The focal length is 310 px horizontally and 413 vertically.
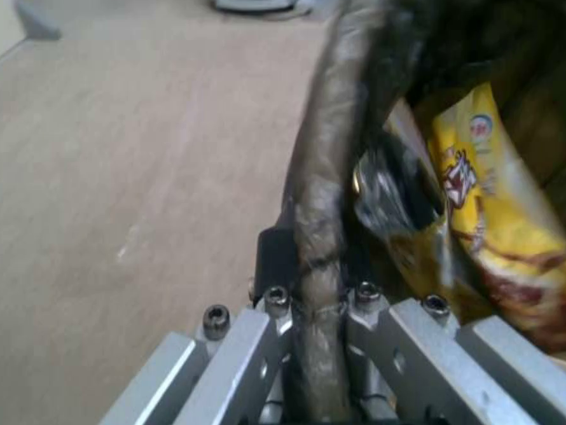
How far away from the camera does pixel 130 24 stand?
1.23 meters

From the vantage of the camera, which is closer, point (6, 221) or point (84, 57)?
point (6, 221)

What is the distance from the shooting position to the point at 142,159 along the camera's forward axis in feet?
2.33

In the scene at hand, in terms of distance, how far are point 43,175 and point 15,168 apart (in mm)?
87

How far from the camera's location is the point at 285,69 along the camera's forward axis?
0.98m

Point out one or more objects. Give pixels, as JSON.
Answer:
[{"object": "wrapper", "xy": [495, 221]}]

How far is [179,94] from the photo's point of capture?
2.936 feet

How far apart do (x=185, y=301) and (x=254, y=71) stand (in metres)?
0.68

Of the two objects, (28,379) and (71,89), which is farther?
(71,89)

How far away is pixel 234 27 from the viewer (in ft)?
3.89

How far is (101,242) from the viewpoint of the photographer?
0.55 meters

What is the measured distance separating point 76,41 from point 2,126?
44.9 centimetres

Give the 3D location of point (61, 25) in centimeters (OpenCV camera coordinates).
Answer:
(-90.6, -57.3, 124.6)

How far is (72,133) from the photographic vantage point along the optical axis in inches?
30.93

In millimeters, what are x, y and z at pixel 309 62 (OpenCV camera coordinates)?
(85, -365, 1012)

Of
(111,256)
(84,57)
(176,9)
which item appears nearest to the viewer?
(111,256)

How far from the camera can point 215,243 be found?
51.9 cm

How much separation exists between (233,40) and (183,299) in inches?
34.24
